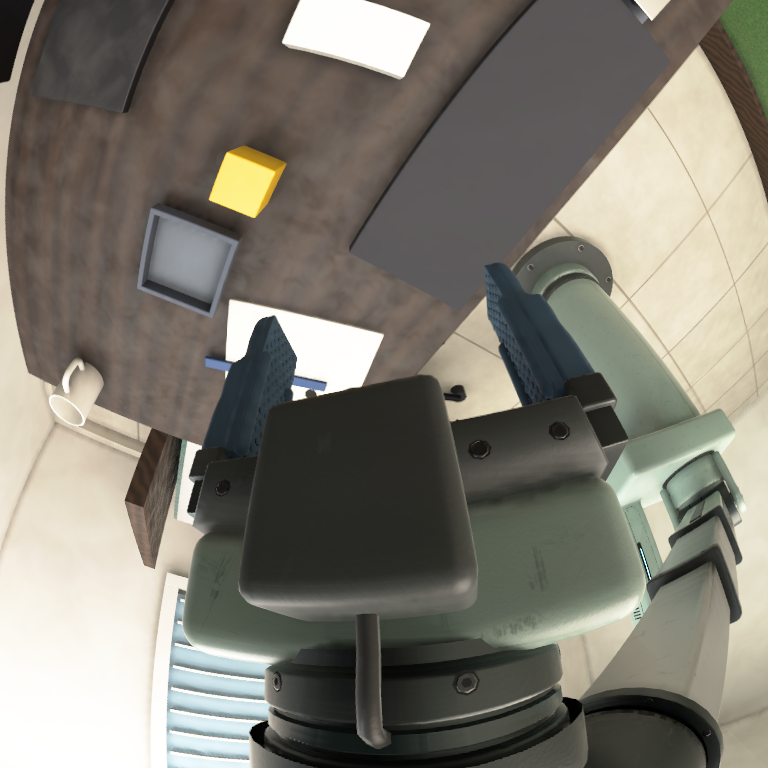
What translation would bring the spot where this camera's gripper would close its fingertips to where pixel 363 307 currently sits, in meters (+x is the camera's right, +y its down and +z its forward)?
(-0.025, -0.061, 0.259)

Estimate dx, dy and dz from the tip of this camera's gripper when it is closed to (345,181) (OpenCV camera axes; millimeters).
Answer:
(-38, -169, 148)

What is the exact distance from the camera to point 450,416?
1.75 m

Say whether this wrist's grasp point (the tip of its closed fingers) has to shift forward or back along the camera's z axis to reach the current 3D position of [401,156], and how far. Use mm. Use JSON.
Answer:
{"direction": "forward", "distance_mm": 132}

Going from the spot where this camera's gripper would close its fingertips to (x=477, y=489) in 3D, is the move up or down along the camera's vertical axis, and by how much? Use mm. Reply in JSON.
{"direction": "down", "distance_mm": 52}

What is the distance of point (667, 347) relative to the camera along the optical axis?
146.9 cm

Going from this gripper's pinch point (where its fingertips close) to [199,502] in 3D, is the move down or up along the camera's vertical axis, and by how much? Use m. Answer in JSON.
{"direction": "down", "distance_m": 0.062}

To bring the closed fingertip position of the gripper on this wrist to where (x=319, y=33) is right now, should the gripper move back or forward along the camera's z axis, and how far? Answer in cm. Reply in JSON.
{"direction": "forward", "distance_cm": 2.1}

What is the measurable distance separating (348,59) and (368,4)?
0.187 feet

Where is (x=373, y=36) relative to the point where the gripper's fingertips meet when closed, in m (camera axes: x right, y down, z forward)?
(-0.008, -0.253, 0.027)

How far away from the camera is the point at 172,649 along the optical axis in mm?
1190

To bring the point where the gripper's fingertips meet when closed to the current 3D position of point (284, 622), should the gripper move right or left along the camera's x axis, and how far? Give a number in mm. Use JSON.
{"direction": "left", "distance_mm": 18}

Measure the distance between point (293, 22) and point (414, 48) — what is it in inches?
4.11

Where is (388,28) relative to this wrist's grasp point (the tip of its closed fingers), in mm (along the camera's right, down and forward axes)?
(4, -259, 22)

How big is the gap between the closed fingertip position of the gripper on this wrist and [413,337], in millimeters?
299

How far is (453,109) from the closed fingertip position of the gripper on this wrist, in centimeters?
23.9

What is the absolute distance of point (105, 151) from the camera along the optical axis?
0.23 meters

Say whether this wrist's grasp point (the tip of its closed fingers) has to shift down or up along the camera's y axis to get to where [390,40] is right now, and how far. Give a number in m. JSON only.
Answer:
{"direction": "up", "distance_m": 0.250}

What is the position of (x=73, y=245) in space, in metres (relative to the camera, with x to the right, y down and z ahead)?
(-0.406, -0.181, 0.297)

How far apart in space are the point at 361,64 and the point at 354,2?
2.45 inches
